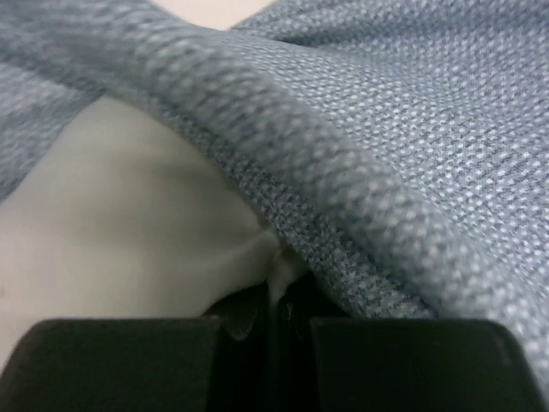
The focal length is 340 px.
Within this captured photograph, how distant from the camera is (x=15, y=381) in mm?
30

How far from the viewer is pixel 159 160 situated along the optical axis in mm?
115

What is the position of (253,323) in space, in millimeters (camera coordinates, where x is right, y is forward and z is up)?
(-6, 74, -25)

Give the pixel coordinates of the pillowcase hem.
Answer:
(343, 180)

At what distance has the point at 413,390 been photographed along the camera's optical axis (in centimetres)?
3.0

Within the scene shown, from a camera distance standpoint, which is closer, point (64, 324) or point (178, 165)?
point (64, 324)

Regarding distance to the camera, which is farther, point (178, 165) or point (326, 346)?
point (178, 165)

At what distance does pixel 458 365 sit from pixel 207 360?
0.02 metres

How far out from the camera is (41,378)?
3.0cm

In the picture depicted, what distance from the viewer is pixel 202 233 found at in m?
0.11

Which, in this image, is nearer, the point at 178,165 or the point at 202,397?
the point at 202,397

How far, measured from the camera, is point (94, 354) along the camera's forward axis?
32 millimetres

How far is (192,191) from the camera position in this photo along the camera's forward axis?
0.376ft

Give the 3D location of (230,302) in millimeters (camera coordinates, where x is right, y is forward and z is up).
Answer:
(-13, 90, -25)

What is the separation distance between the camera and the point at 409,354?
32mm
